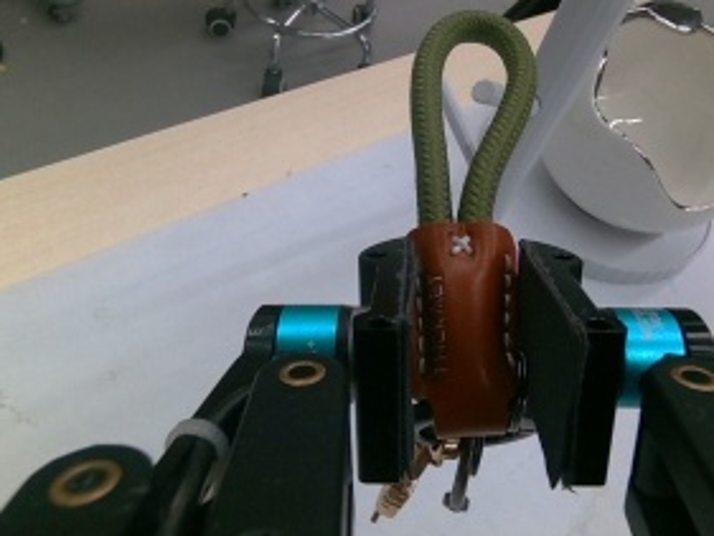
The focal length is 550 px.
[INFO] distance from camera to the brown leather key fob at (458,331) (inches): 4
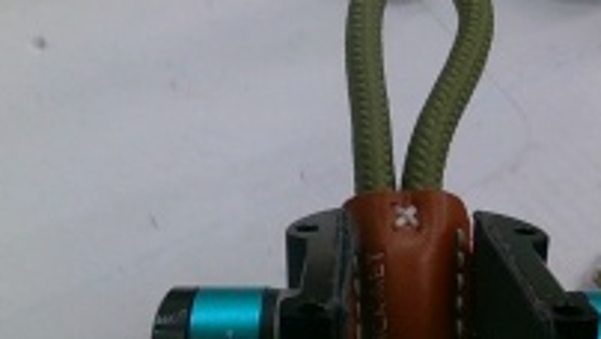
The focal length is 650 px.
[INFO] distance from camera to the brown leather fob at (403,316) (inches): 4
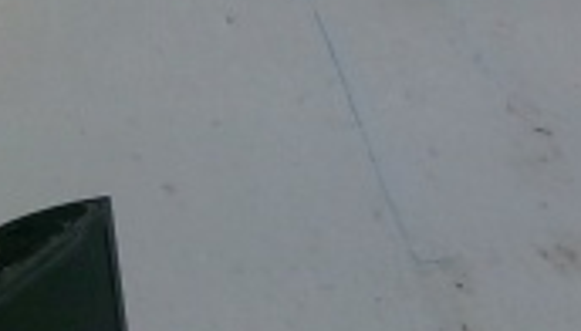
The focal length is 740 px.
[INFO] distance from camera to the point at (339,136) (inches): 9
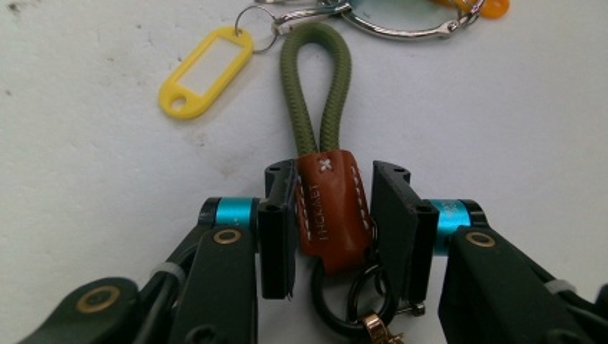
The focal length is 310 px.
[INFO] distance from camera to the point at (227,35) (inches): 5
